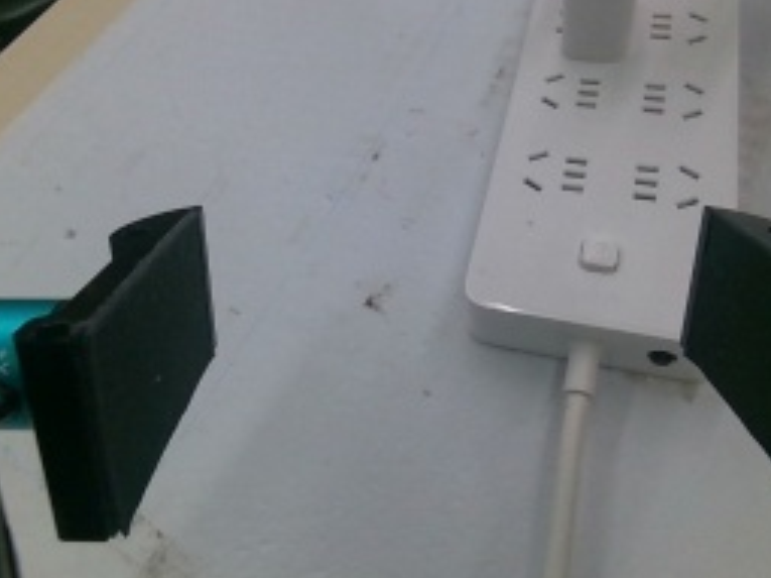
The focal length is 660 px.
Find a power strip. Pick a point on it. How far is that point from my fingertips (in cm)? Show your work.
Where the fingertips would meet: pixel (446, 282), depth ≈ 11.4 cm
Power strip: pixel (615, 161), depth ≈ 24.4 cm
Ahead = object depth - fingertip depth = 24.4 - 11.4 = 13.0 cm
Right of the fingertips ≈ 7.4 cm
Down from the fingertips ≈ -3.6 cm
Straight-line distance = √(ahead² + right² + down²) = √(13.0² + 7.4² + (-3.6)²) = 15.4 cm
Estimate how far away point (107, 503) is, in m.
0.075
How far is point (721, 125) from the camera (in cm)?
24.5
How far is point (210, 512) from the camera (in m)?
0.227
